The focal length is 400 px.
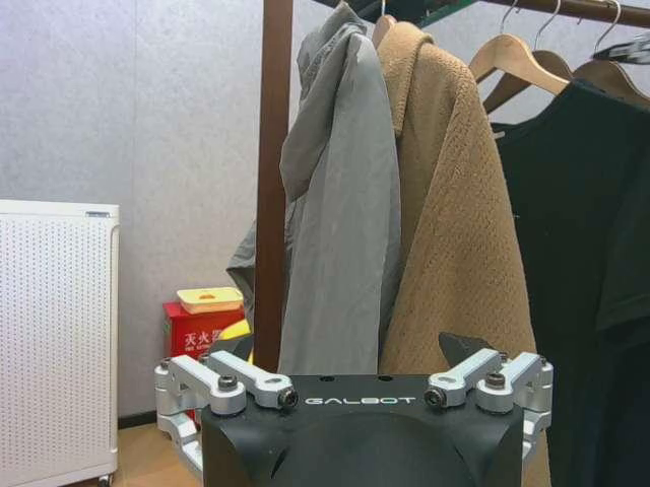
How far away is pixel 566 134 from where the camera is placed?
40.6cm

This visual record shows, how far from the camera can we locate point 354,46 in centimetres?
36.5

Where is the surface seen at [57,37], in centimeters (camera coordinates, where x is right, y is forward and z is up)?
(-101.1, 149.7, 80.1)

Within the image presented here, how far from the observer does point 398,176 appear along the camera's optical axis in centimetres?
35.8

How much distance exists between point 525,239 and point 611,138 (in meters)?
0.123

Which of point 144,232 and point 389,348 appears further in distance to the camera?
point 144,232

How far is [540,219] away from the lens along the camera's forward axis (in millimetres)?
417

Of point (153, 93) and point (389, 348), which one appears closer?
point (389, 348)

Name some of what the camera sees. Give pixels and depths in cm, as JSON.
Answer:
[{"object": "red box", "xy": [201, 323], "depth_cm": 164.8}]

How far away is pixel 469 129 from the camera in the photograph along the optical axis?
0.335m

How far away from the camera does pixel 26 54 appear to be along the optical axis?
1459 mm

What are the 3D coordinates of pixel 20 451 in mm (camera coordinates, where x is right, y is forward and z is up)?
(-955, 1248, -635)

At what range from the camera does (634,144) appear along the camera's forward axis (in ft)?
1.217

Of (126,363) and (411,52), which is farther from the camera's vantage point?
(126,363)

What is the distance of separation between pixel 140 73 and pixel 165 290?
931mm

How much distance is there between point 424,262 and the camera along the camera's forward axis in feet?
1.121

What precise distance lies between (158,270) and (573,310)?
5.593 feet

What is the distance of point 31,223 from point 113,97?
68.6cm
